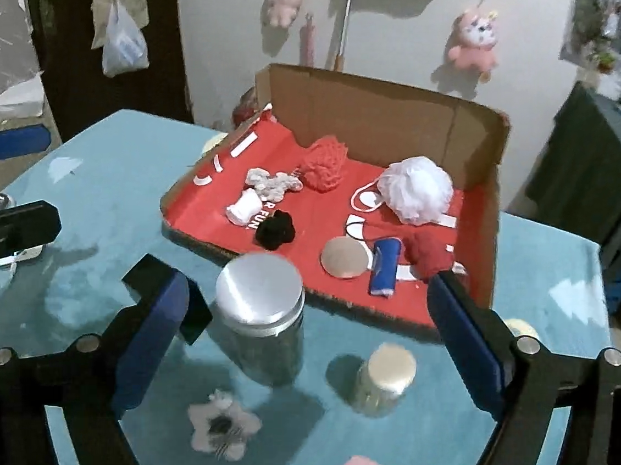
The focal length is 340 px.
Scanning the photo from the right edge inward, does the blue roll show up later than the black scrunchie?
No
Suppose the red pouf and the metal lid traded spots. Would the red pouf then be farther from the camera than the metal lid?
No
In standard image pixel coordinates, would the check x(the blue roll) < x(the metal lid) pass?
No
